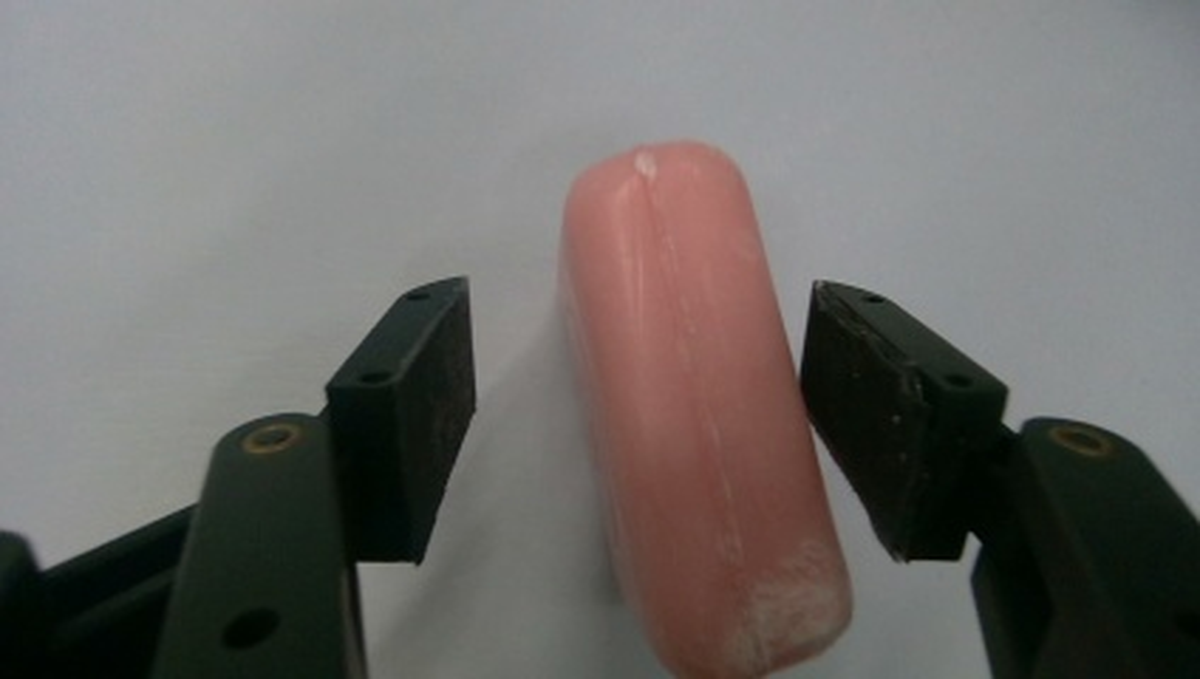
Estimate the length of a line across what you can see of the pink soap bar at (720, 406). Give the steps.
Actual size ≈ 3.1 cm
Edge pixels: (595, 438), (796, 387)
Apparent size = √((796 - 595)² + (438 - 387)²) = 207 px
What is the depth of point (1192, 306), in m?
0.153
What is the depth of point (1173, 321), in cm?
15.2
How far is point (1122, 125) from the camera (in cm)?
16.1
